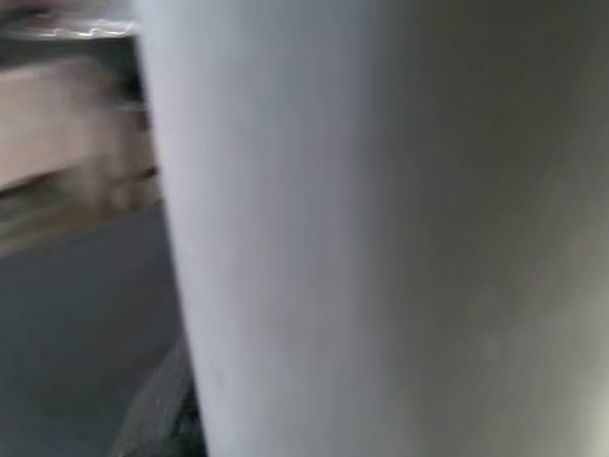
* **the surface at (297, 94) to the surface at (422, 269) straight line:** 2 cm.
* **the surface at (422, 269) camera range:** 5 cm.
* **the surface at (321, 453)–the surface at (178, 66) distance:** 5 cm.
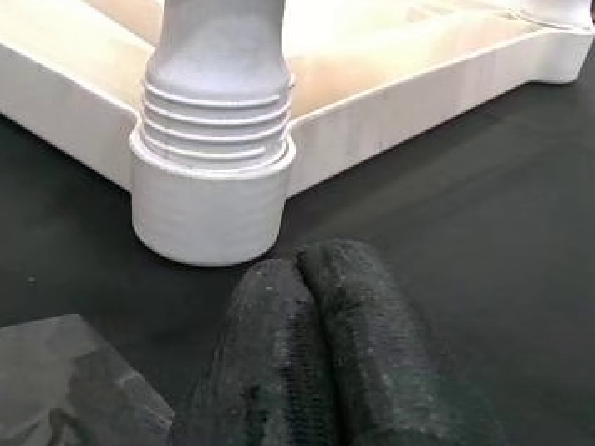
* **the surface at (515, 388) to the surface at (520, 440) straight line:** 2 cm.
* **the surface at (445, 84) camera range:** 35 cm.
* **the surface at (445, 84)–the surface at (418, 7) distance:** 17 cm.
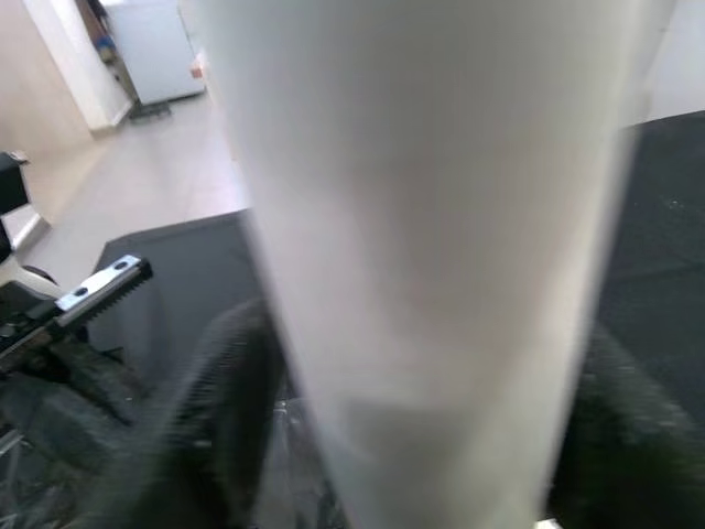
* **the surface at (333, 233) to the surface at (340, 467) straight line:** 4 cm.
* **the surface at (335, 420) camera range:** 7 cm.
* **the surface at (375, 471)–the surface at (335, 420) distance:** 1 cm.
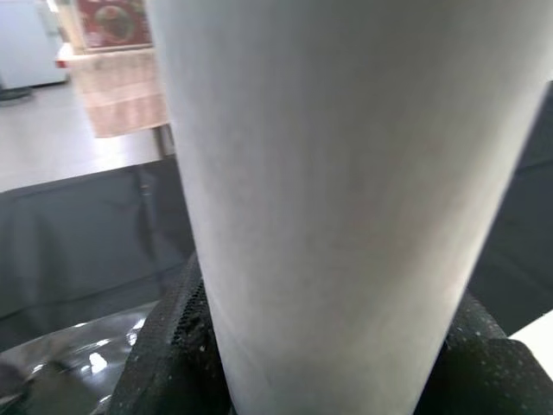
* **the surface at (11, 264) to the surface at (28, 337) straight line:** 9 cm.
* **the surface at (11, 264) camera range:** 28 cm.
* **the surface at (68, 40)–the surface at (135, 201) distance:** 60 cm.
